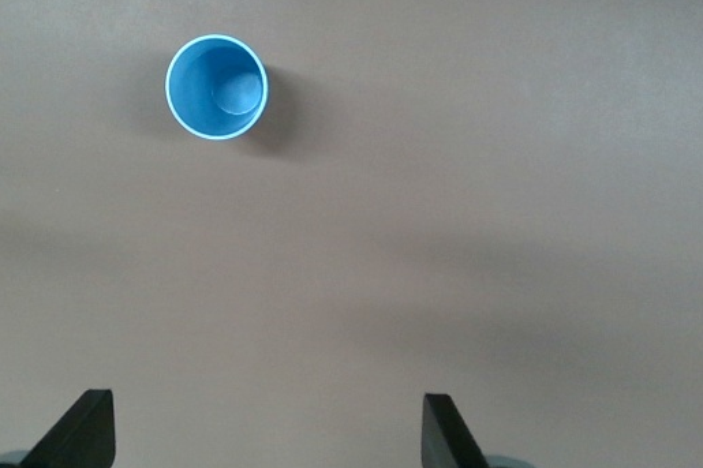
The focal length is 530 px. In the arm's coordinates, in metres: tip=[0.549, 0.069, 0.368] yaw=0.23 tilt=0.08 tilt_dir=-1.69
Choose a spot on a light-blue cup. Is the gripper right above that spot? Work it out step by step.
Light-blue cup: pixel (217, 79)
Spot straight below the gripper: (303, 203)
Error right in the picture: about -0.079 m
Error up in the picture: about 0.119 m
Picture right, in the arm's axes = (cos(yaw), sin(yaw)) = (cos(0.23), sin(0.23)) = (0.974, 0.228)
Picture up, in the arm's axes = (-sin(yaw), cos(yaw)) = (-0.228, 0.974)
Move = error right * picture right + error up * picture up = -0.079 * (0.974, 0.228) + 0.119 * (-0.228, 0.974) = (-0.104, 0.098) m
New position = tip + move = (0.549, 0.069) + (-0.104, 0.098) = (0.445, 0.167) m
Distance to move = sqrt((-0.104)^2 + 0.098^2) = 0.143 m
Lined up (within 0.02 m)? 0.143 >= 0.02, so no
